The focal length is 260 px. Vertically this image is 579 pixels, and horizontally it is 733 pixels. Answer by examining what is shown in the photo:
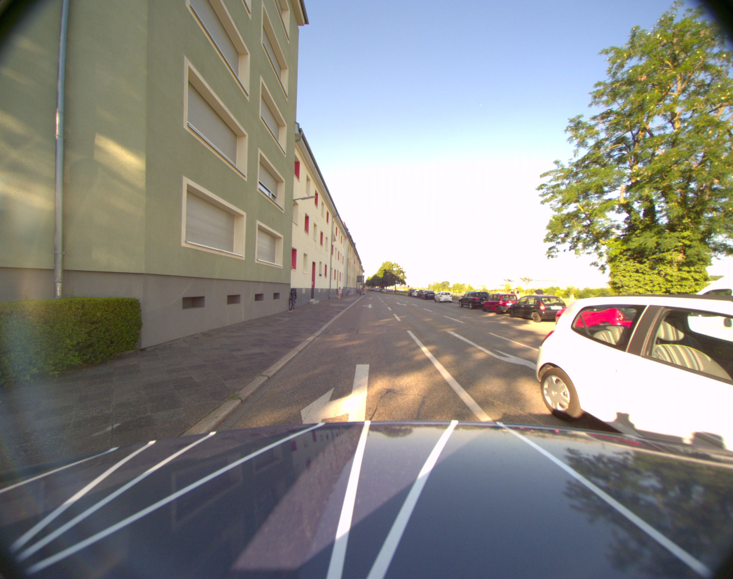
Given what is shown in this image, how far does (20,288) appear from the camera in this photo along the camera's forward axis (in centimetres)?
441

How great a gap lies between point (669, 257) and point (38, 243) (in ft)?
76.7

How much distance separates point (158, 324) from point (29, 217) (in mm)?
2683

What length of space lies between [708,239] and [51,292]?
25.7m

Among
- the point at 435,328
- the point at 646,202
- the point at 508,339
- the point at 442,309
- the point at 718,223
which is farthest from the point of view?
the point at 442,309

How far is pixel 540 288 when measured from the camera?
1946cm

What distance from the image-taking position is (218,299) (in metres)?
8.07

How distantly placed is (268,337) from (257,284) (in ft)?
11.1

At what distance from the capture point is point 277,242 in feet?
43.7

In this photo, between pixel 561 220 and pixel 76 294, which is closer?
pixel 76 294

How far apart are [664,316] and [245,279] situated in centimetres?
1032

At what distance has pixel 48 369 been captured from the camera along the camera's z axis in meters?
3.66

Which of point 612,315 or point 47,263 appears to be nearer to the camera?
point 612,315

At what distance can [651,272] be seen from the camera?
14091 millimetres

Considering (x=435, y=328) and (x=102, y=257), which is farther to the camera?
(x=435, y=328)

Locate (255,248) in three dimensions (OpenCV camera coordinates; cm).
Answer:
(-452, -177, 1030)

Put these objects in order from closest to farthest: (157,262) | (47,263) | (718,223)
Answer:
(47,263) → (157,262) → (718,223)

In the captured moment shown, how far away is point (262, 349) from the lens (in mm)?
6796

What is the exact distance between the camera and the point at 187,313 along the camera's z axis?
22.9ft

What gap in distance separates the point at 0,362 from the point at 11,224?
2.70 meters

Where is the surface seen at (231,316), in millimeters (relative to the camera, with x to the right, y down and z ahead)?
(-4668, 826, 8809)

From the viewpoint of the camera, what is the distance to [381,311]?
1772cm

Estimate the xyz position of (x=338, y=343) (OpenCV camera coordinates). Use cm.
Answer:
(-90, 155, 788)
